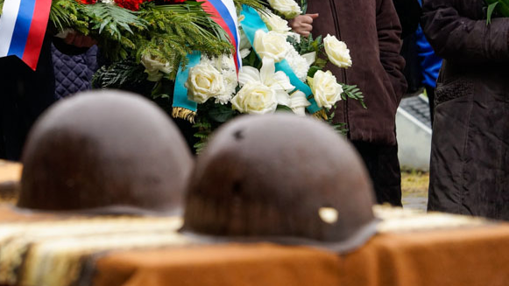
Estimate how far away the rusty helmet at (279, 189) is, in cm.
377.5
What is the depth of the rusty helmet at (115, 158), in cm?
416.0
